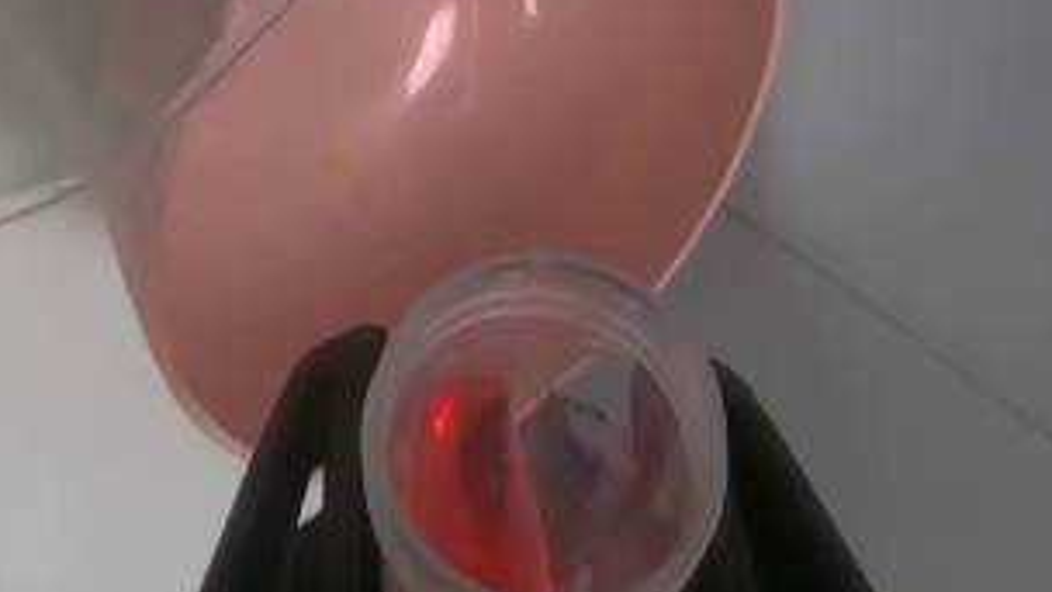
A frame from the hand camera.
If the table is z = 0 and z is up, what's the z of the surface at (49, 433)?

It's 0 cm up.

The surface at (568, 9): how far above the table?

Its height is 3 cm.

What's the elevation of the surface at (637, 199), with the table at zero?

Its height is 6 cm.

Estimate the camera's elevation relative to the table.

The camera is at 21 cm.

